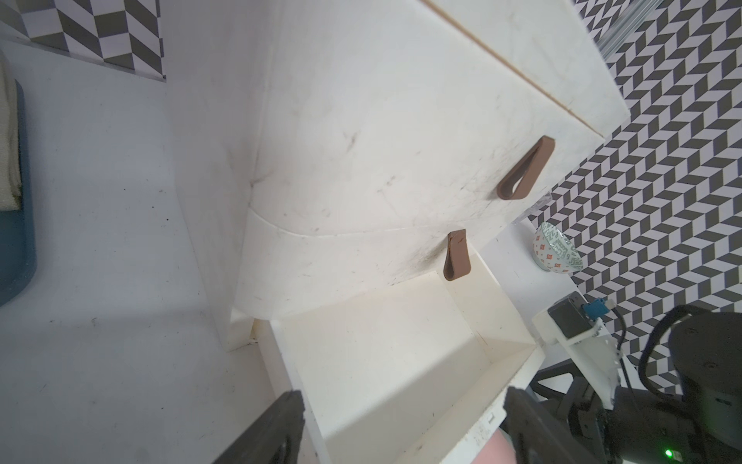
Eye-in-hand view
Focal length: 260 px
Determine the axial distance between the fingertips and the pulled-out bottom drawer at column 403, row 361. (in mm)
Roughly 126 mm
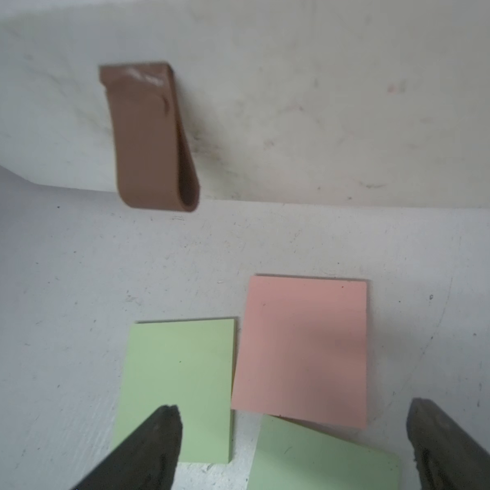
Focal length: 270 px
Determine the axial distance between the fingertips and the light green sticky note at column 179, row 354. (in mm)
Roughly 70 mm
